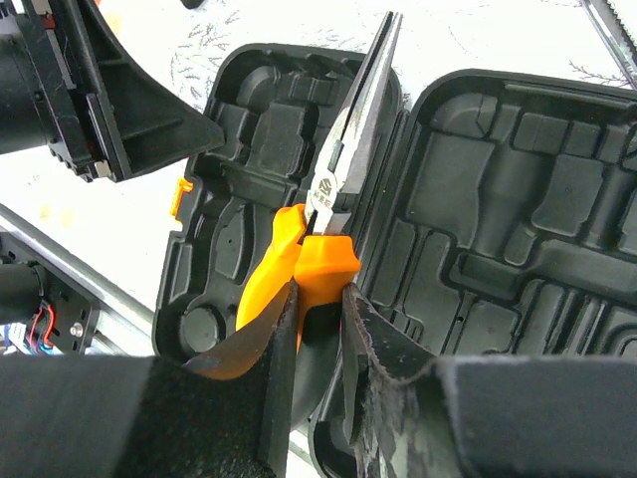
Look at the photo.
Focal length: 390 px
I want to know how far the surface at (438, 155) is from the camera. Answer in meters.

In camera coordinates, the surface at (438, 155) has a depth of 0.227 meters.

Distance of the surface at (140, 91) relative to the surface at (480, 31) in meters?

The vector from the surface at (480, 31) to the surface at (140, 91) has a length of 0.205 meters.

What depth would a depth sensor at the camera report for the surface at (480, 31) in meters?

The surface at (480, 31) lies at roughly 0.232 meters from the camera.

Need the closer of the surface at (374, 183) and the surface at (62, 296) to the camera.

Looking at the surface at (374, 183) and the surface at (62, 296), the camera sits closer to the surface at (374, 183).

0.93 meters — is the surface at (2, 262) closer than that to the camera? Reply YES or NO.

YES

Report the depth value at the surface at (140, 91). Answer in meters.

The depth of the surface at (140, 91) is 0.226 meters.

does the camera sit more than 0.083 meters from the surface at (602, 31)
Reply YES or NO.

YES

